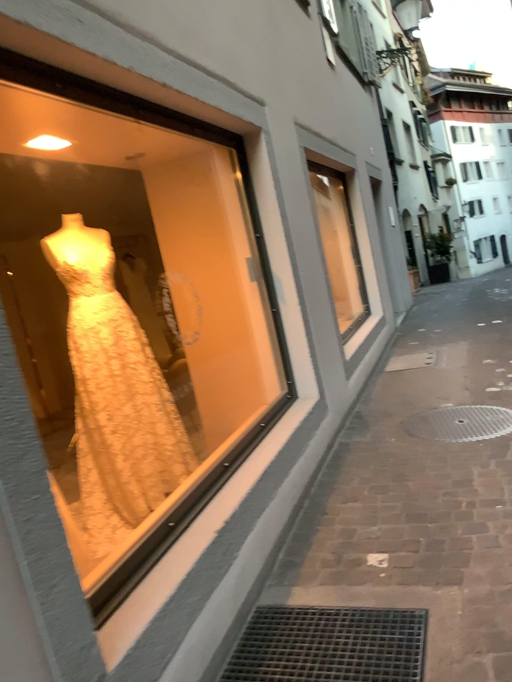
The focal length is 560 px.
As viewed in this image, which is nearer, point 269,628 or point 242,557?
point 269,628

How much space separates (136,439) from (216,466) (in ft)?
2.32

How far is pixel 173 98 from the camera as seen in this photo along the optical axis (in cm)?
239

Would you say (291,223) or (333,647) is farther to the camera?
(291,223)

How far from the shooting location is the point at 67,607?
4.37 ft

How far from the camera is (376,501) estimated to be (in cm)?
285

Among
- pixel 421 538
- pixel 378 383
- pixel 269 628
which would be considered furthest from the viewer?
pixel 378 383

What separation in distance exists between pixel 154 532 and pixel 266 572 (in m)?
0.59

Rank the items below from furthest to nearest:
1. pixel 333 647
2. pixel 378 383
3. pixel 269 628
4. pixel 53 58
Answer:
pixel 378 383 → pixel 269 628 → pixel 333 647 → pixel 53 58

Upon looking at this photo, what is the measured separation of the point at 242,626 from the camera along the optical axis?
209cm

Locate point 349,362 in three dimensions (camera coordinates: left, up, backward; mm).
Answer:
(-767, -233, -4578)

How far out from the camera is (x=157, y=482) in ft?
10.5

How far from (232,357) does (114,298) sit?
0.88 metres

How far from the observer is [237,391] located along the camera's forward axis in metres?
3.73

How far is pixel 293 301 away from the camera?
357 centimetres

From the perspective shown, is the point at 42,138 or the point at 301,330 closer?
the point at 42,138

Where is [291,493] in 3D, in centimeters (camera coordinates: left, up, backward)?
(-18, -80, -283)

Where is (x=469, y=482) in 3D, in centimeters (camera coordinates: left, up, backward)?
(-106, -73, -279)

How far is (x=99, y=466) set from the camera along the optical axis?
10.7ft

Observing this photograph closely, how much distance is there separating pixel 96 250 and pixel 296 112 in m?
2.02

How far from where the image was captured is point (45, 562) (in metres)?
1.30

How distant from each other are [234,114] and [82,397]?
5.82 feet

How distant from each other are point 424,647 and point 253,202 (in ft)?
8.40
